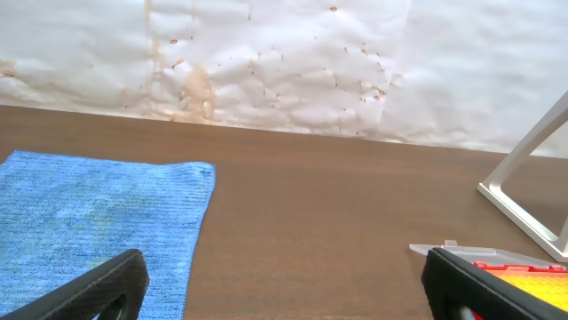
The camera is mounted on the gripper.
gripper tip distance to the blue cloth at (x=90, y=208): 340 millimetres
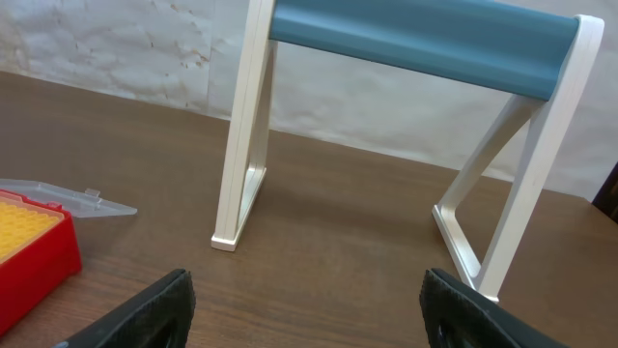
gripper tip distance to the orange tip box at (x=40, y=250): 240 millimetres
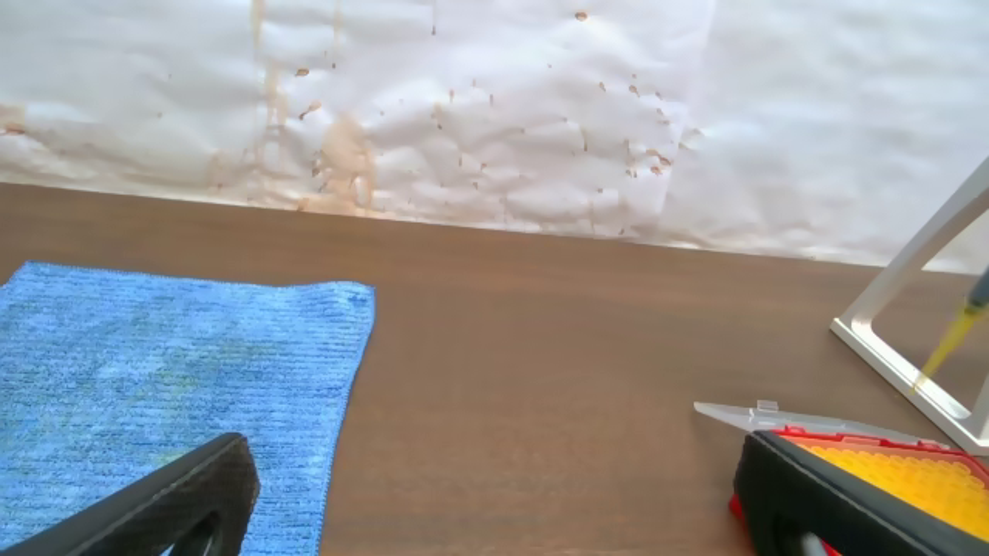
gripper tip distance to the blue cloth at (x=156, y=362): 340 millimetres
